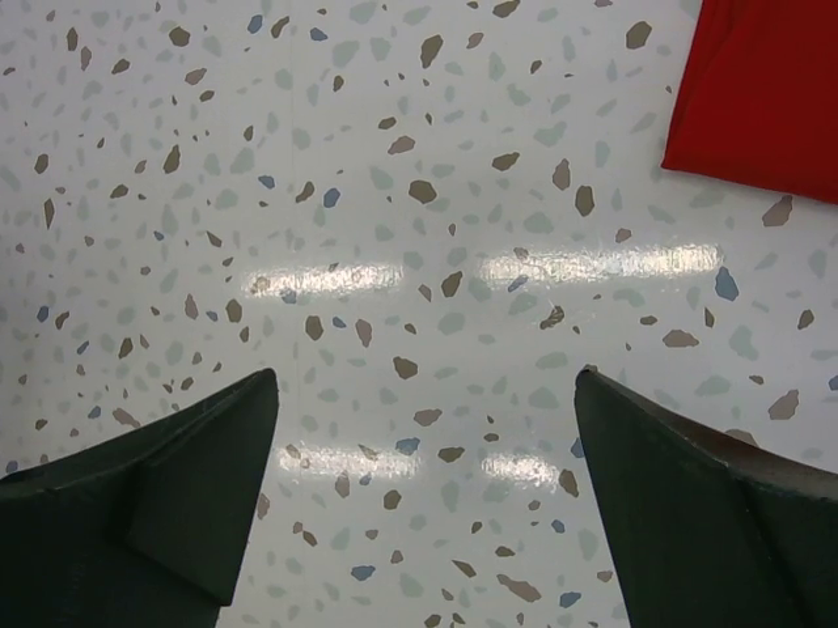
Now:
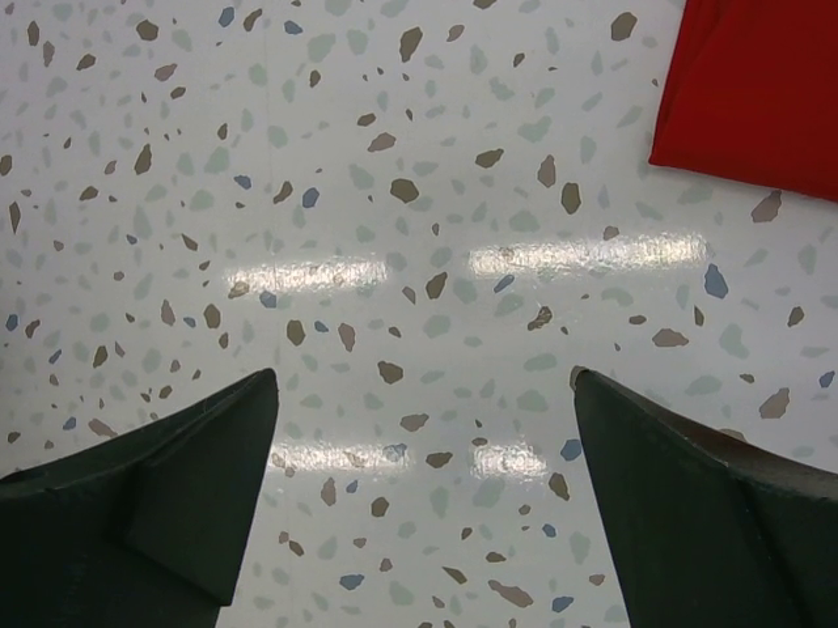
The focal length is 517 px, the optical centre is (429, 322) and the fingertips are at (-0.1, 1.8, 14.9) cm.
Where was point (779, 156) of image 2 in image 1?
[790, 161]
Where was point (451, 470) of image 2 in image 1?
[462, 465]
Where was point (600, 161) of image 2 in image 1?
[614, 165]
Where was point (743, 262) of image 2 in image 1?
[753, 265]
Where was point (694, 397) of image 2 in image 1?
[703, 397]
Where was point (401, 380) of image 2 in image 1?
[415, 375]
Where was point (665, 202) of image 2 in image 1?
[677, 205]
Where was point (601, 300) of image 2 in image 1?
[613, 300]
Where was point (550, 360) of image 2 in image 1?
[562, 358]
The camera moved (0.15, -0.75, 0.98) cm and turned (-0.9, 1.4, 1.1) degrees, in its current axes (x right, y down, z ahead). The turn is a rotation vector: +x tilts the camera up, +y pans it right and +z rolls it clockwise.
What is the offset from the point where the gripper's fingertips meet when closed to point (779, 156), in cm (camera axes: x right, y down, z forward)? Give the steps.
In image 1: (790, 161)
Lens distortion: small
Corrected for the turn = (790, 161) rotated by (0.9, -1.4, -1.1) degrees = (770, 148)
Disparity in x = 770 − 779 = -9 px, too small to triangulate
Estimated depth ≈ 29.0 cm
Right of the camera ≈ 20.0 cm
Down from the camera ≈ -9.5 cm
Offset = (right, down, depth) − fingertips = (20.0, -9.5, 29.0) − (-0.1, 1.8, 14.9) = (20.1, -11.3, 14.1) cm
If I closed now, would that point be between the fingertips? no
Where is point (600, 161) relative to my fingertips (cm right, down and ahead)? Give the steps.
In image 1: (614, 165)
Lens distortion: small
Corrected for the turn = (614, 165) rotated by (0.9, -1.4, -1.1) degrees = (598, 154)
Disparity in y = 154 − 161 = -7 px, too small to triangulate
Estimated depth ≈ 33.0 cm
Right of the camera = (x − centre x) × depth / focal length = (600 − 429) × 33.0 / 517 = 10.9 cm
Down from the camera = (y − centre y) × depth / focal length = (161 − 322) × 33.0 / 517 = -10.3 cm
Offset = (right, down, depth) − fingertips = (10.9, -10.3, 33.0) − (-0.1, 1.8, 14.9) = (11.0, -12.1, 18.1) cm
If I closed now, would that point be between the fingertips? no
